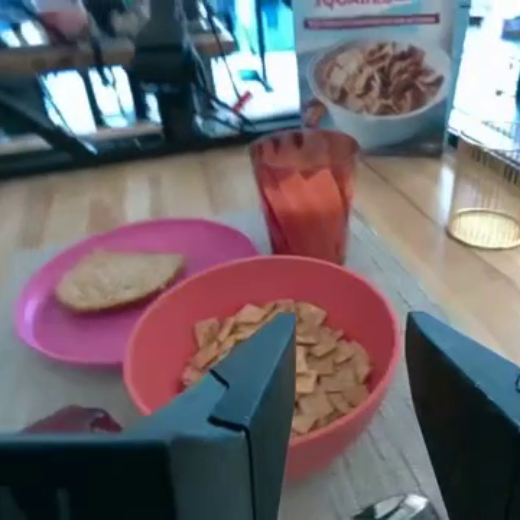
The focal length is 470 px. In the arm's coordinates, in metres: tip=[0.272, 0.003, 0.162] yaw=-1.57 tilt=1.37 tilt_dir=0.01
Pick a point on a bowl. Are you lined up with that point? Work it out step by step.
Bowl: at (335, 367)
Going straight down, the gripper lands: below the picture
Offset right in the picture ≈ -0.008 m
Offset up in the picture ≈ 0.121 m
Picture right, in the arm's axes = (cos(yaw), sin(yaw)) = (cos(-1.57), sin(-1.57)) = (0.001, -1.000)
Picture up, in the arm's axes = (-sin(yaw), cos(yaw)) = (1.000, 0.001)
Move = offset right * picture right + offset up * picture up = -0.008 * (0.001, -1.000) + 0.121 * (1.000, 0.001) = (0.121, 0.008) m
New position = tip + move = (0.272, 0.003) + (0.121, 0.008) = (0.393, 0.011) m
Length of the move = sqrt(0.121^2 + 0.008^2) = 0.121 m
Lined up (within 0.02 m)? 0.121 >= 0.02, so no
